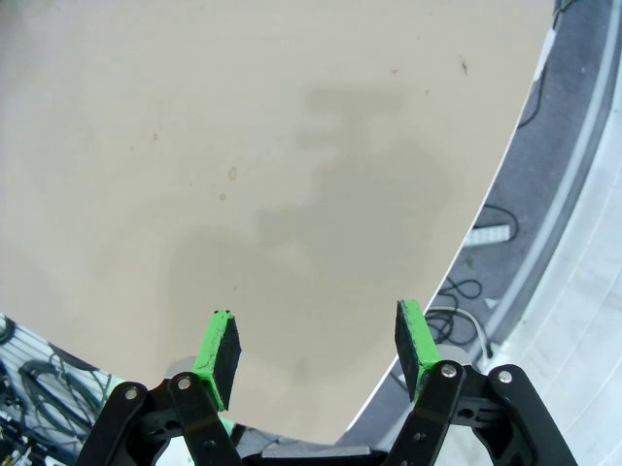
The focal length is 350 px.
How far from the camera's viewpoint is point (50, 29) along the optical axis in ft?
0.771

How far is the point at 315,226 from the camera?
310mm

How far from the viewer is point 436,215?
30.8 cm

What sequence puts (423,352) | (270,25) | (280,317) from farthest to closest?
(280,317) > (270,25) > (423,352)

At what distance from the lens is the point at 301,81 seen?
0.269 meters

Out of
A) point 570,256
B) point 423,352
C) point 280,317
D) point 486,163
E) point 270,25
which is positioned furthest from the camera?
point 570,256

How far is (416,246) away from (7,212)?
17.70 inches

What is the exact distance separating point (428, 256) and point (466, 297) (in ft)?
3.771

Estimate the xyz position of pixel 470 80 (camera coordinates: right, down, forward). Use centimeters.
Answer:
(14.1, -14.1, 26.7)

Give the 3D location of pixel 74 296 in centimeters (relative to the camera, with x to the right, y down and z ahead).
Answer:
(-26.7, 6.4, 33.0)

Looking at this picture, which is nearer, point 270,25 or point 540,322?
point 270,25

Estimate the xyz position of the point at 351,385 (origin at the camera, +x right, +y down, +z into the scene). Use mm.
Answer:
(45, 164, 372)

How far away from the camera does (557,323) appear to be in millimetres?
1089

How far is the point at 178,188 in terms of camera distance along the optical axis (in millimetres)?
296

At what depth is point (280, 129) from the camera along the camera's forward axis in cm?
28.1

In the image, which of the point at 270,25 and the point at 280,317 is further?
the point at 280,317

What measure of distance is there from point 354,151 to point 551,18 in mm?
256

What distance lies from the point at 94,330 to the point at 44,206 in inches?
6.00

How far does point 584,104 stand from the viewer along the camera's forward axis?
3.502 feet

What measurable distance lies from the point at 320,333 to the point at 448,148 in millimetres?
216

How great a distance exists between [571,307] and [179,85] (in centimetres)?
138.7

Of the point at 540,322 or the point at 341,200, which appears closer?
the point at 341,200

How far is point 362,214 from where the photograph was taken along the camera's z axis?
1.006 feet
